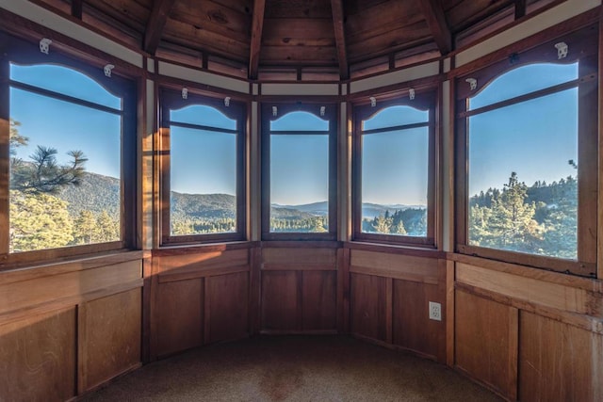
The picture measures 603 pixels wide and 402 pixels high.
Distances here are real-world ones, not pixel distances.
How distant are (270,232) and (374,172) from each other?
1150 mm

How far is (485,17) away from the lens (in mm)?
2266

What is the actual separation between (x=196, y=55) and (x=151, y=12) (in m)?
0.45

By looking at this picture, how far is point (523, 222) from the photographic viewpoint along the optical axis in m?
2.00

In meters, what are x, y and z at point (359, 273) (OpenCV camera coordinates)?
(0.54, 0.68, 2.92)

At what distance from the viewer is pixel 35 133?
1.92 meters

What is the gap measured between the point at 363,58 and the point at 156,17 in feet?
5.91

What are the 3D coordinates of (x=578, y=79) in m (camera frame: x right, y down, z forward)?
(1.54, -0.67, 1.73)

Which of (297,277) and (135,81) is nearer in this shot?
(135,81)

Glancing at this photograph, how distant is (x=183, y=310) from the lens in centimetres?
266

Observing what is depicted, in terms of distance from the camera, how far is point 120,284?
2279 millimetres

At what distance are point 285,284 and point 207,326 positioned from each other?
79 centimetres

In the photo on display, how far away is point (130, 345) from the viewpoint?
236 cm

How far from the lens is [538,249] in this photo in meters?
1.91

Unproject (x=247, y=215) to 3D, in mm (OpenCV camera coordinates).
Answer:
(-520, 136, 2992)

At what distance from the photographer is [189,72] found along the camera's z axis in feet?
8.96

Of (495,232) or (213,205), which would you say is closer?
(495,232)

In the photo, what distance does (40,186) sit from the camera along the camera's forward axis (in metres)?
1.95

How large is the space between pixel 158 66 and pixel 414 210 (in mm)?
2477

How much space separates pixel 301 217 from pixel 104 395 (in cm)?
201

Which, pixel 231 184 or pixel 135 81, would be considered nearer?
pixel 135 81
